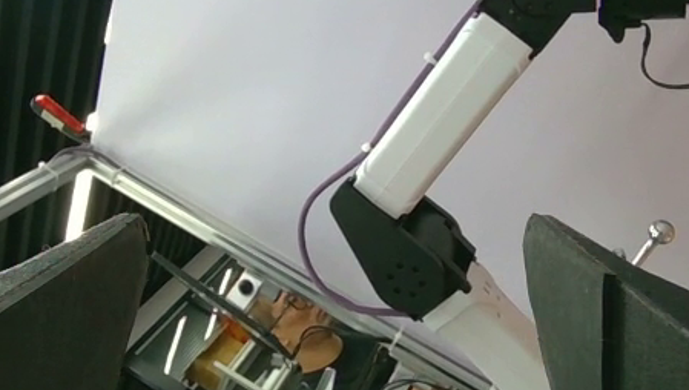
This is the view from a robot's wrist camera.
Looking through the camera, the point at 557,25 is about 449 millimetres away.
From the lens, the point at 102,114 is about 1062 millimetres away.
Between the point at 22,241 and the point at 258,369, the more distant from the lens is the point at 258,369.
